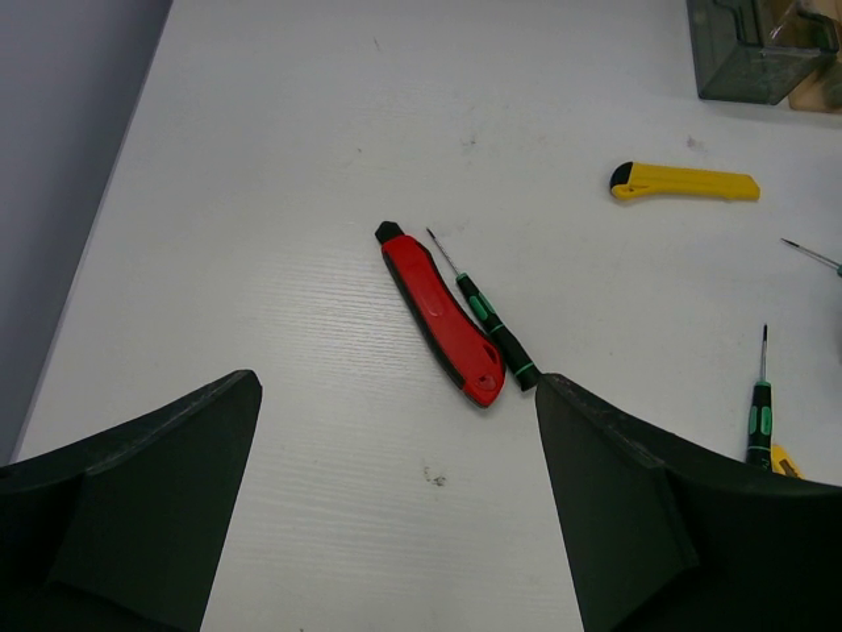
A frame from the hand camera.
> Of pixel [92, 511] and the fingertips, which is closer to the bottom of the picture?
Pixel [92, 511].
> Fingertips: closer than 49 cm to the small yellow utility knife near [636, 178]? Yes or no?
Yes.
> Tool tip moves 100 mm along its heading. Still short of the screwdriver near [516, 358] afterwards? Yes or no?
Yes.
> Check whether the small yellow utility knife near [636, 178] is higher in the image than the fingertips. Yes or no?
Yes.
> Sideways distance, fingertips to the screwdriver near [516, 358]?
Right by 7.4 cm.
